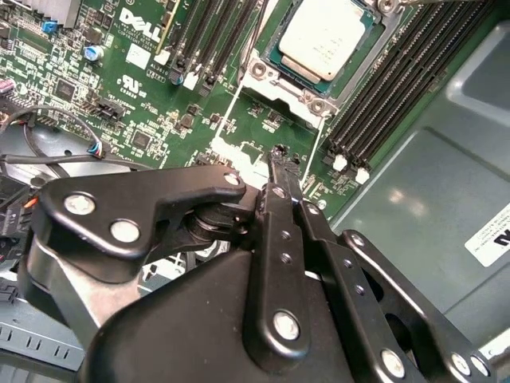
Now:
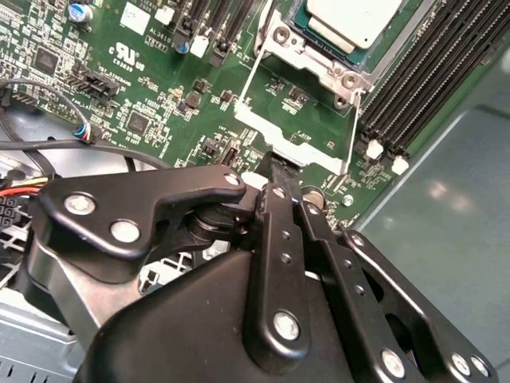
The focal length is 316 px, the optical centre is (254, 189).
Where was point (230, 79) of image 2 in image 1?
[218, 104]
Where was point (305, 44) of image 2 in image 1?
[279, 76]
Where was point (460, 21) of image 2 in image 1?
[408, 58]
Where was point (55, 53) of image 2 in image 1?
[72, 84]
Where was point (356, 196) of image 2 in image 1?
[329, 201]
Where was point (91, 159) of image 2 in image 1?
[101, 169]
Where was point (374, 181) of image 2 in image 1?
[343, 188]
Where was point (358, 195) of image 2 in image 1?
[331, 200]
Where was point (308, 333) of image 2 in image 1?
on the gripper
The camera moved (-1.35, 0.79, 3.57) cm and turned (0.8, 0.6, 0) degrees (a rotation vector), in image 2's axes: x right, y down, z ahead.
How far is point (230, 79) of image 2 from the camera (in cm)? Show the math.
Same point in image 1: (218, 104)
Lens distortion: small
Without the rotation = (218, 104) rotated by (-0.8, -0.6, 0) degrees = (215, 109)
Parallax in y = 109 - 79 = 30 px
Pixels from centre = 109 - 189 = -80 px
Depth = (focal length * move down - pixels from centre * move ahead) / parallax = (316 * 0.79 - (-80) * 3.57) / 30 = (249.64 - (-285.6)) / 30 = 535.24 / 30 = 17.8 cm
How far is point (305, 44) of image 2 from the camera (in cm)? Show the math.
Same point in image 1: (279, 76)
Lens distortion: small
Without the rotation = (279, 76) rotated by (-0.8, -0.6, 0) degrees = (276, 81)
Parallax in y = 81 - 44 = 37 px
Pixels from centre = 81 - 189 = -108 px
Depth = (focal length * move down - pixels from centre * move ahead) / parallax = (316 * 0.79 - (-108) * 3.57) / 37 = (249.64 - (-385.56)) / 37 = 635.2 / 37 = 17.2 cm
